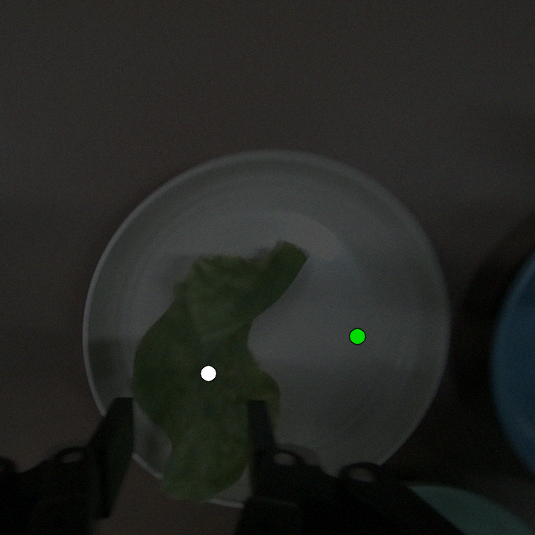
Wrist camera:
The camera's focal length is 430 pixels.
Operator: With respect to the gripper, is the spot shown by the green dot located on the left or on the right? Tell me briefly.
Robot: From what I can see, right.
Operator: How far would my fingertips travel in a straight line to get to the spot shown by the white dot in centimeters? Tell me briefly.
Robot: roughly 3.6 centimetres
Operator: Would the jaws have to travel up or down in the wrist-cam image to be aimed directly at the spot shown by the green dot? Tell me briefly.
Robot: Direction: up.
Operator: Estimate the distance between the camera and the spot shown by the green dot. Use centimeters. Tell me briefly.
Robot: Approximately 25.1 centimetres.
